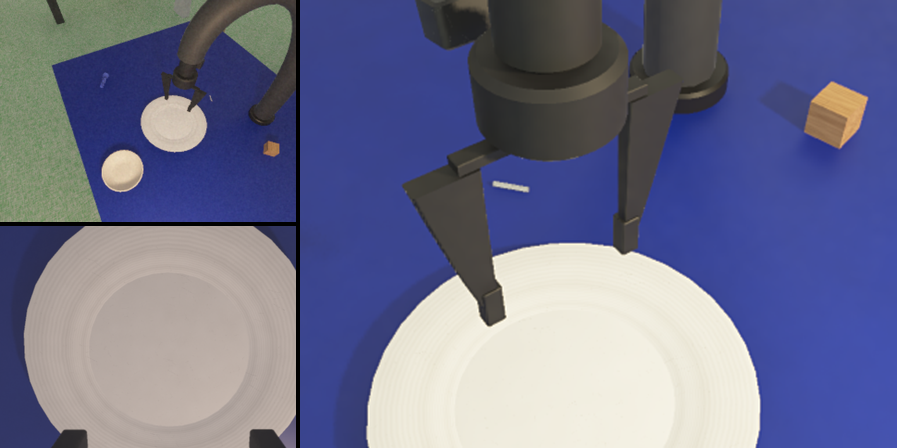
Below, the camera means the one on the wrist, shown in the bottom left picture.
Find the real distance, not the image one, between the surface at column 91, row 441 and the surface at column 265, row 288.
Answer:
204 mm.
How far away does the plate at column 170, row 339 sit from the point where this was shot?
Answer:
239 mm.
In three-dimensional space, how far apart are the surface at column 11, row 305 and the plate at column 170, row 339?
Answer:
142 mm.
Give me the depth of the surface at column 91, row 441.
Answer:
260 mm.
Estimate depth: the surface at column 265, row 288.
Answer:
214 mm.
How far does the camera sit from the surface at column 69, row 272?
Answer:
226 mm.
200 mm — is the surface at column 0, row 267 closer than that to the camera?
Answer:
No.
